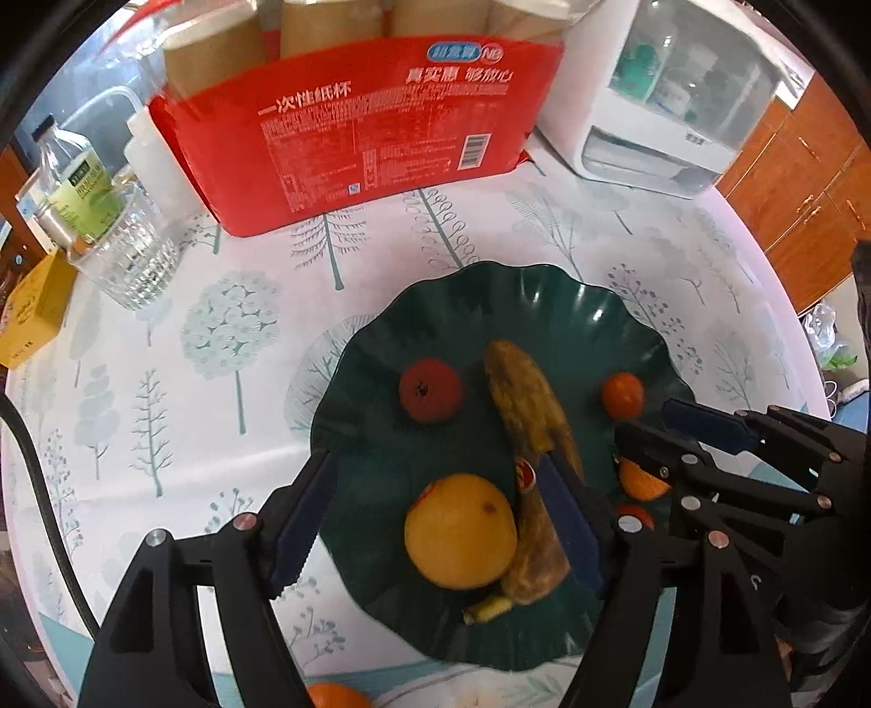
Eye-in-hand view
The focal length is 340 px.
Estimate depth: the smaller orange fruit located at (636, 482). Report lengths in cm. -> 15.5
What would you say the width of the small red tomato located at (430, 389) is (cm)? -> 3.2
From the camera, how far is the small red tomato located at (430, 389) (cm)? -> 16.7
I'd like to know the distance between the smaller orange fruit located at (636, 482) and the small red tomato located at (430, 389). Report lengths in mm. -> 128
